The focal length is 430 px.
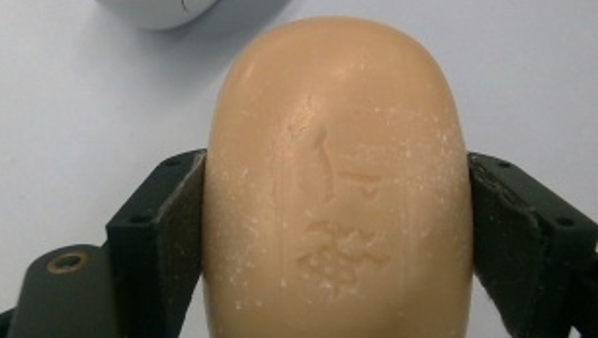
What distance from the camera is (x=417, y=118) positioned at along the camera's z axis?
0.269 ft

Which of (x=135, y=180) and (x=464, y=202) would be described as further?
(x=135, y=180)

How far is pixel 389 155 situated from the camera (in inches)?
3.10

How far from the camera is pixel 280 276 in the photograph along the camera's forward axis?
7.5cm

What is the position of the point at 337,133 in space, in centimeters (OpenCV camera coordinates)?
(0.7, -0.6, 7.9)

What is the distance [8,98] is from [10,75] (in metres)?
0.015

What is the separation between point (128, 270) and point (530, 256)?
0.070 metres

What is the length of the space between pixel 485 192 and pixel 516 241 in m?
0.013

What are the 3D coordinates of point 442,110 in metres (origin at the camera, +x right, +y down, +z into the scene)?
(0.029, -0.012, 0.085)

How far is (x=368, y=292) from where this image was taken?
0.074m

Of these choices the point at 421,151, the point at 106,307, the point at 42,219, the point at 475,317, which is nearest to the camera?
the point at 106,307

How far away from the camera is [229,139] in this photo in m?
0.084

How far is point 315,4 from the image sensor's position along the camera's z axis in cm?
24.2

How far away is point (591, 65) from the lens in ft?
0.705

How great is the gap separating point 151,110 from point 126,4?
0.181 ft

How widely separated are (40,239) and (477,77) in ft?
0.783

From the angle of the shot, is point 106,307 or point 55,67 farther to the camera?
point 55,67

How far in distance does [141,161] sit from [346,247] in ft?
0.572

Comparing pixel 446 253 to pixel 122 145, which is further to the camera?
pixel 122 145

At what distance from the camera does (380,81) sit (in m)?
0.083

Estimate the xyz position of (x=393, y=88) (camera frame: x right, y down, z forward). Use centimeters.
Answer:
(1.9, -1.5, 8.3)

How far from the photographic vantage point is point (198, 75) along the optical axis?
9.25 inches

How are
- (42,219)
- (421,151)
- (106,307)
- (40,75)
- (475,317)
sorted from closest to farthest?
(106,307), (421,151), (475,317), (42,219), (40,75)
